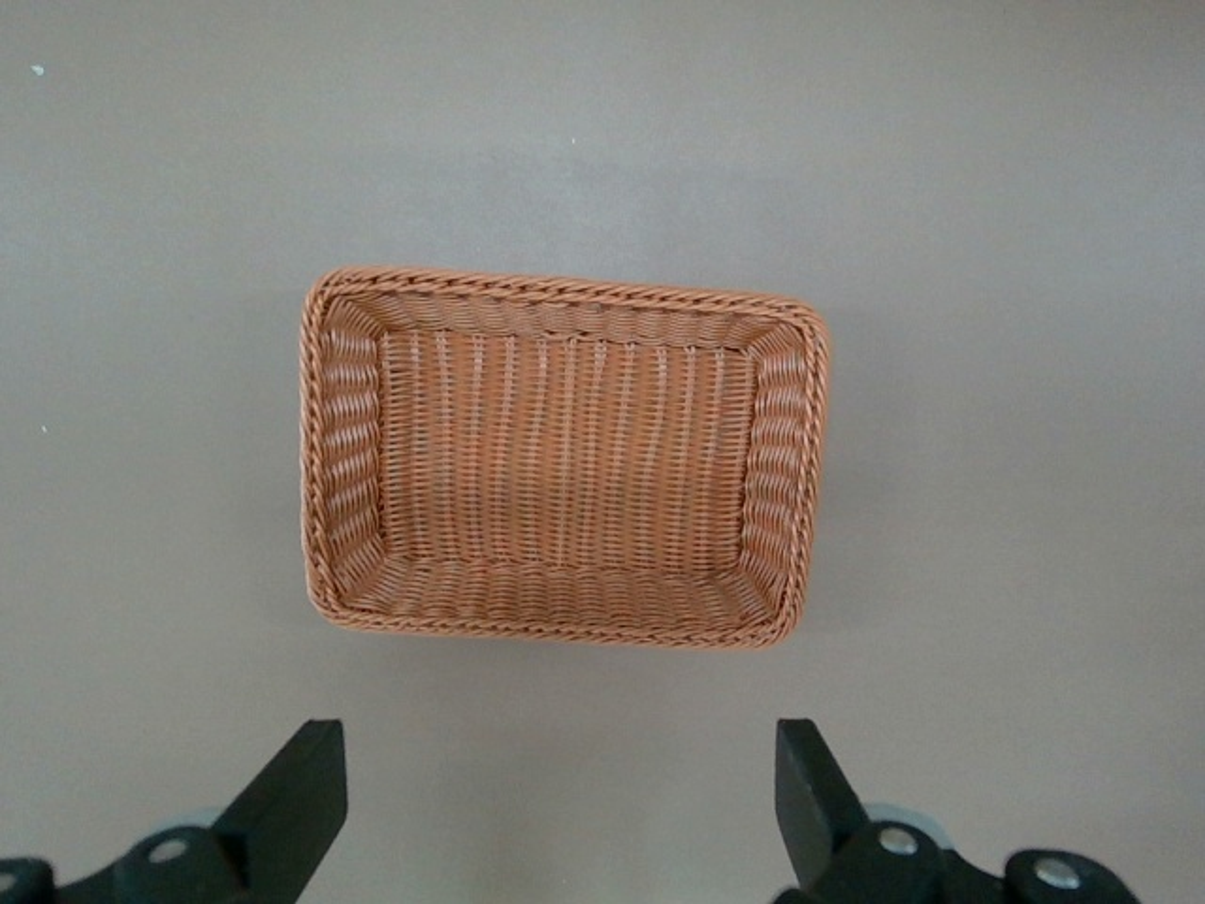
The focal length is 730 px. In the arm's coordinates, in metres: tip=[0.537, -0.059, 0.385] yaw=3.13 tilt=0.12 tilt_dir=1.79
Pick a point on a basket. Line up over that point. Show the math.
Basket: at (558, 460)
Where the gripper would land: (580, 439)
Offset right in the image ≈ -0.017 m
Offset up in the image ≈ -0.015 m
Image right, in the arm's axes = (cos(yaw), sin(yaw)) = (cos(3.13), sin(3.13)) = (-1.000, 0.012)
Image up, in the arm's axes = (-sin(yaw), cos(yaw)) = (-0.012, -1.000)
Move = offset right × image right + offset up × image up = -0.017 × (-1.000, 0.012) + (-0.015) × (-0.012, -1.000) = (0.017, 0.015) m
Target = tip + move = (0.537, -0.059) + (0.017, 0.015) = (0.554, -0.044) m
Distance to move = √(0.017² + 0.015²) = 0.023 m
Lined up before moving (within 0.02 m)? 0.023 ≥ 0.02, so no
